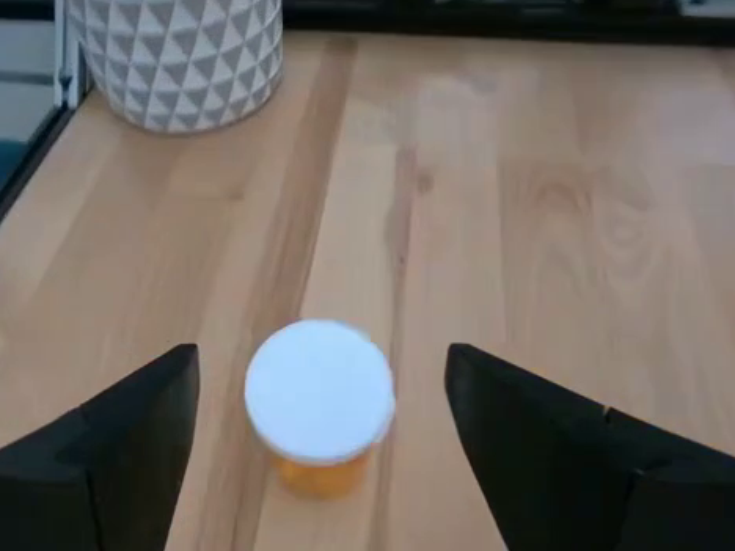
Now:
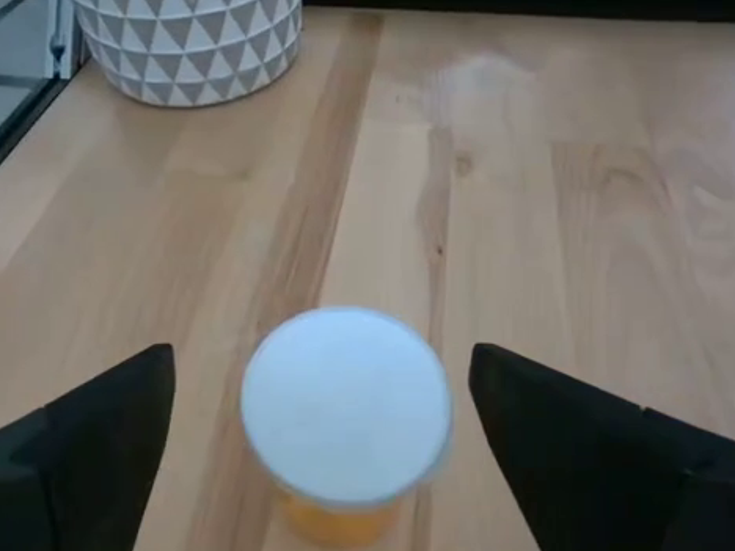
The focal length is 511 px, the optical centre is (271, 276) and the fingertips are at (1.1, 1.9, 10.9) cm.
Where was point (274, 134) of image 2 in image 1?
[261, 157]
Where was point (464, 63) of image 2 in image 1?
[426, 86]
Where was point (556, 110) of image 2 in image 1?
[505, 130]
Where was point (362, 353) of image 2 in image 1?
[331, 358]
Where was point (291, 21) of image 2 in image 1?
[273, 55]
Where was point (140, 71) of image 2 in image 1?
[143, 104]
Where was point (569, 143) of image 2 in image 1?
[514, 161]
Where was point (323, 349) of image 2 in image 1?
[303, 355]
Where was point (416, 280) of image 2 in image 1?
[383, 287]
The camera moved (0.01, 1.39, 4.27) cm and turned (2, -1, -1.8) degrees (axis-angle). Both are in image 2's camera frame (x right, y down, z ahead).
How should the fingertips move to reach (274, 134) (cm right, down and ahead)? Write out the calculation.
In image 1: (261, 157)
Lens distortion: small
Corrected for the turn = (261, 157) rotated by (-2, 1, 1.8) degrees = (273, 176)
Parallax in y = 176 - 134 = 42 px
Pixels from centre = 176 - 276 = -100 px
Depth = (focal length · move down - pixels from centre · move ahead) / parallax = (511 · 1.39 - (-100) · 4.27) / 42 = (710.29 - (-427)) / 42 = 1137.29 / 42 = 27.1 cm
Right of the camera = (x - centre x) · depth / focal length = (274 - 271) · 27.1 / 511 = 0.2 cm
Down from the camera = (y - centre y) · depth / focal length = (134 - 276) · 27.1 / 511 = -7.5 cm
Offset = (right, down, depth) - fingertips = (0.2, -7.5, 27.1) - (1.1, 1.9, 10.9) = (-0.9, -9.4, 16.2) cm
Between the fingers? no
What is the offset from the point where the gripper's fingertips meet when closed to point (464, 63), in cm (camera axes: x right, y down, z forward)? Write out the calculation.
In image 1: (426, 86)
Lens distortion: small
Corrected for the turn = (426, 86) rotated by (-2, 1, 1.8) degrees = (439, 110)
Parallax in y = 110 - 63 = 47 px
Pixels from centre = 110 - 276 = -166 px
Depth = (focal length · move down - pixels from centre · move ahead) / parallax = (511 · 1.39 - (-166) · 4.27) / 47 = (710.29 - (-708.82)) / 47 = 1419.11 / 47 = 30.2 cm
Right of the camera = (x - centre x) · depth / focal length = (464 - 271) · 30.2 / 511 = 11.4 cm
Down from the camera = (y - centre y) · depth / focal length = (63 - 276) · 30.2 / 511 = -12.6 cm
Offset = (right, down, depth) - fingertips = (11.4, -12.6, 30.2) - (1.1, 1.9, 10.9) = (10.3, -14.5, 19.3) cm
Between the fingers? no
